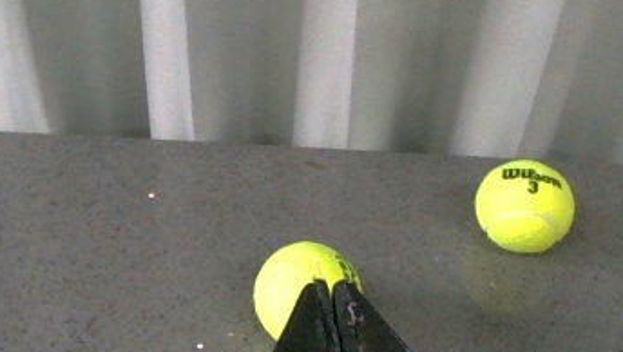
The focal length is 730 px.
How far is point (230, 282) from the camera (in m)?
0.51
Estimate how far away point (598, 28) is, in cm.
58.6
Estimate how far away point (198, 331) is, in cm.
47.2
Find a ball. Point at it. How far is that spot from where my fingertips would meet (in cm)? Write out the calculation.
Where the fingertips would meet: pixel (312, 310), depth ≈ 10.2 cm
Ball: pixel (526, 205), depth ≈ 51.3 cm
Forward = object depth − fingertip depth = 51.3 − 10.2 = 41.1 cm
Right of the fingertips ≈ 18.8 cm
Down from the fingertips ≈ 1.3 cm
Straight-line distance = √(forward² + right² + down²) = √(41.1² + 18.8² + 1.3²) = 45.2 cm
